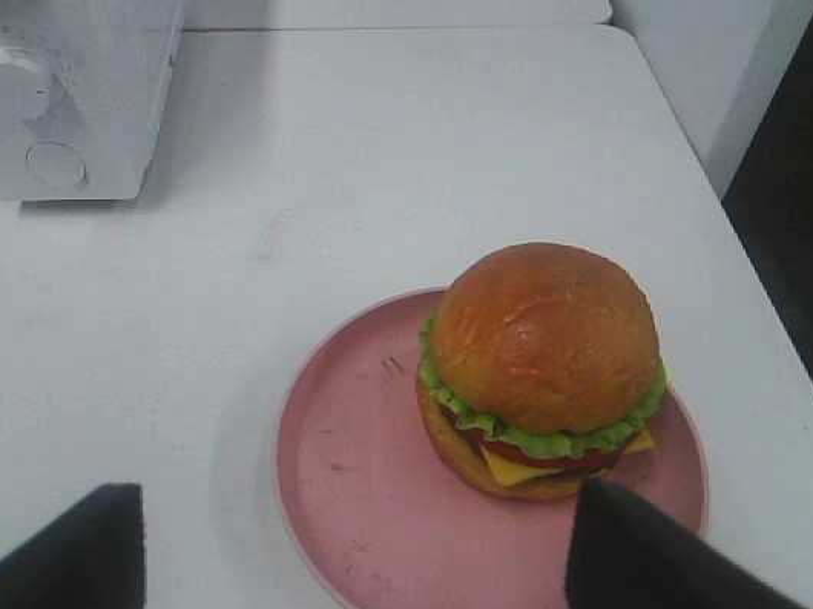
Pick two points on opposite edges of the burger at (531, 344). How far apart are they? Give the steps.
True size ≈ 12.1 cm
Edge pixels: (511, 246), (564, 496)
Size in the image = sqrt((564 - 511)^2 + (496 - 246)^2) = 256 px
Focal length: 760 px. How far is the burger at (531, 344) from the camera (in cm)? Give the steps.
Depth = focal length * true size / size in the image = 760 * 12.1 / 256 = 35.9 cm
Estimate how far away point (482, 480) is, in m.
0.365
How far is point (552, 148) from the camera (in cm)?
58.0
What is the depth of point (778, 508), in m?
0.386
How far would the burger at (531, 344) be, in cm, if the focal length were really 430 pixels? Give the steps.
Depth = focal length * true size / size in the image = 430 * 12.1 / 256 = 20.3 cm
